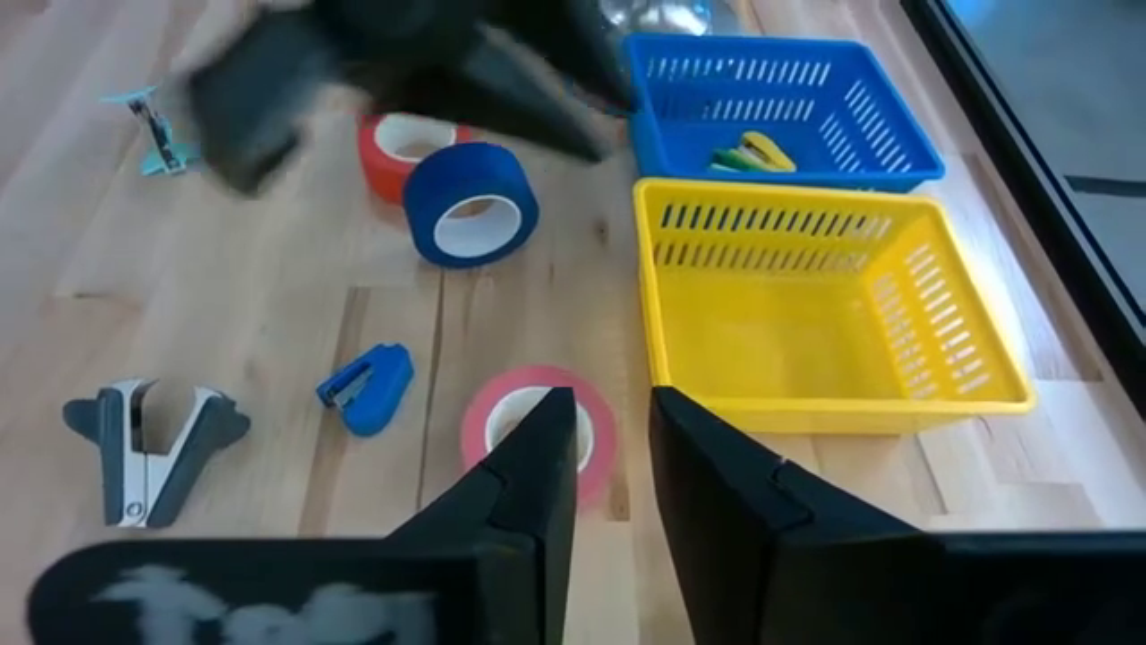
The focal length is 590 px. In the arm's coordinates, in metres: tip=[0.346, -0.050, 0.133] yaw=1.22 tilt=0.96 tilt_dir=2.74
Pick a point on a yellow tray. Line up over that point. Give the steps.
Yellow tray: at (821, 328)
Spot straight below the gripper: (569, 576)
Error right in the picture: about 0.130 m
Error up in the picture: about 0.121 m
Picture right, in the arm's axes = (cos(yaw), sin(yaw)) = (cos(1.22), sin(1.22)) = (0.344, 0.939)
Picture up, in the arm's axes = (-sin(yaw), cos(yaw)) = (-0.939, 0.344)
Move = error right * picture right + error up * picture up = 0.130 * (0.344, 0.939) + 0.121 * (-0.939, 0.344) = (-0.069, 0.164) m
New position = tip + move = (0.346, -0.050) + (-0.069, 0.164) = (0.277, 0.114) m
Distance to move = sqrt((-0.069)^2 + 0.164^2) = 0.178 m
Lined up before moving (within 0.02 m)? 0.178 >= 0.02, so no
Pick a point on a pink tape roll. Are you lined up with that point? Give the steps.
Pink tape roll: at (514, 391)
Spot straight below the gripper: (569, 576)
Error right in the picture: about -0.025 m
Error up in the picture: about 0.064 m
Picture right, in the arm's axes = (cos(yaw), sin(yaw)) = (cos(1.22), sin(1.22)) = (0.344, 0.939)
Picture up, in the arm's axes = (-sin(yaw), cos(yaw)) = (-0.939, 0.344)
Move = error right * picture right + error up * picture up = -0.025 * (0.344, 0.939) + 0.064 * (-0.939, 0.344) = (-0.069, -0.001) m
New position = tip + move = (0.346, -0.050) + (-0.069, -0.001) = (0.277, -0.051) m
Distance to move = sqrt((-0.069)^2 + (-0.001)^2) = 0.069 m
Lined up (within 0.02 m)? 0.069 >= 0.02, so no
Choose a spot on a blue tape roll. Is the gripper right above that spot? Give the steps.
Blue tape roll: at (471, 171)
Spot straight below the gripper: (569, 576)
Error right in the picture: about -0.048 m
Error up in the picture: about 0.152 m
Picture right, in the arm's axes = (cos(yaw), sin(yaw)) = (cos(1.22), sin(1.22)) = (0.344, 0.939)
Picture up, in the arm's axes = (-sin(yaw), cos(yaw)) = (-0.939, 0.344)
Move = error right * picture right + error up * picture up = -0.048 * (0.344, 0.939) + 0.152 * (-0.939, 0.344) = (-0.159, 0.007) m
New position = tip + move = (0.346, -0.050) + (-0.159, 0.007) = (0.187, -0.043) m
Distance to move = sqrt((-0.159)^2 + 0.007^2) = 0.159 m
Lined up (within 0.02 m)? 0.159 >= 0.02, so no
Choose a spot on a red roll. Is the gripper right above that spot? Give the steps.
Red roll: at (400, 137)
Spot straight below the gripper: (569, 576)
Error right in the picture: about -0.096 m
Error up in the picture: about 0.216 m
Picture right, in the arm's axes = (cos(yaw), sin(yaw)) = (cos(1.22), sin(1.22)) = (0.344, 0.939)
Picture up, in the arm's axes = (-sin(yaw), cos(yaw)) = (-0.939, 0.344)
Move = error right * picture right + error up * picture up = -0.096 * (0.344, 0.939) + 0.216 * (-0.939, 0.344) = (-0.236, -0.016) m
New position = tip + move = (0.346, -0.050) + (-0.236, -0.016) = (0.110, -0.066) m
Distance to move = sqrt((-0.236)^2 + (-0.016)^2) = 0.237 m
Lined up (within 0.02 m)? 0.237 >= 0.02, so no
